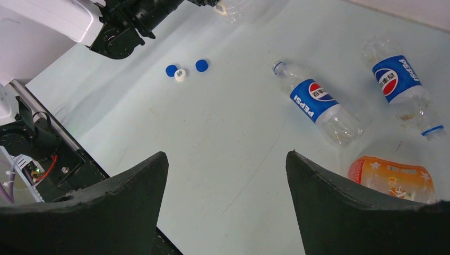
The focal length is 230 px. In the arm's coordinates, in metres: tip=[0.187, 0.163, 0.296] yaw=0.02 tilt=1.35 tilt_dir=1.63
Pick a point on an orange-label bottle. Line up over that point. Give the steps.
Orange-label bottle: at (393, 178)
Spot straight below the gripper: (255, 210)
Gap right in the image ≈ 0.209 m
Gap up in the image ≈ 0.032 m
Image right, in the arm's axes = (cos(yaw), sin(yaw)) = (cos(0.02), sin(0.02)) = (1.000, 0.020)
Image up, in the arm's axes = (-sin(yaw), cos(yaw)) = (-0.020, 1.000)
Move = gap right × image right + gap up × image up = 0.209 × (1.000, 0.020) + 0.032 × (-0.020, 1.000) = (0.208, 0.036) m
Target = tip + move = (0.187, 0.163) + (0.208, 0.036) = (0.395, 0.199) m
Distance to move = √(0.208² + 0.036²) = 0.211 m
Already lined up (within 0.02 m)? 0.211 ≥ 0.02, so no
